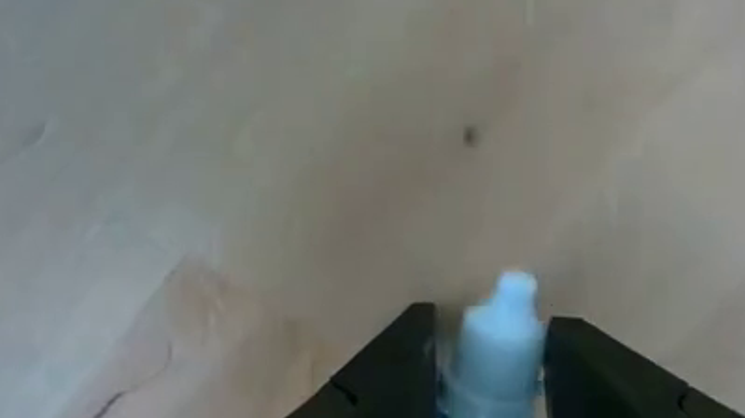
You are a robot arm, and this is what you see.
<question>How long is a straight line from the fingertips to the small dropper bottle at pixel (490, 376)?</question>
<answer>about 0.011 m</answer>
